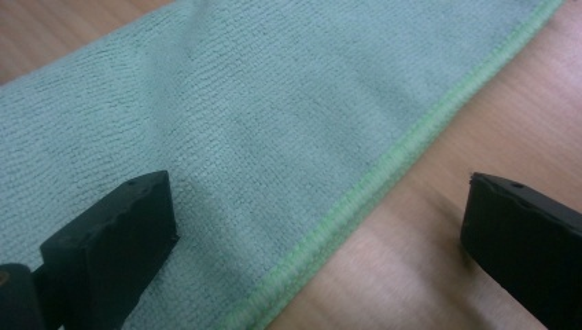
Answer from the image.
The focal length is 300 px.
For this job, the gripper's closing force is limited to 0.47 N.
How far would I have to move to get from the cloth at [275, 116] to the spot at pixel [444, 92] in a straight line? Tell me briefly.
Estimated: 6.7cm.

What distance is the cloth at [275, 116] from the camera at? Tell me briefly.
Somewhere near 9.7cm.

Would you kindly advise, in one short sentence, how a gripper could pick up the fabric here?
Pinch the fabric gently at its stitched edge and lift slowly.

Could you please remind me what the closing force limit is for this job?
0.47 N

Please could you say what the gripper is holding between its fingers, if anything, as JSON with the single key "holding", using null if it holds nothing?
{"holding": null}

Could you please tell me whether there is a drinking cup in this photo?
No, there isn't.

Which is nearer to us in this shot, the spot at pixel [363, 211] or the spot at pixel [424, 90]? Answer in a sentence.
The spot at pixel [363, 211] is in front.

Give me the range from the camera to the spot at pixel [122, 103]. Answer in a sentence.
The camera is 10.0cm from the spot at pixel [122, 103].

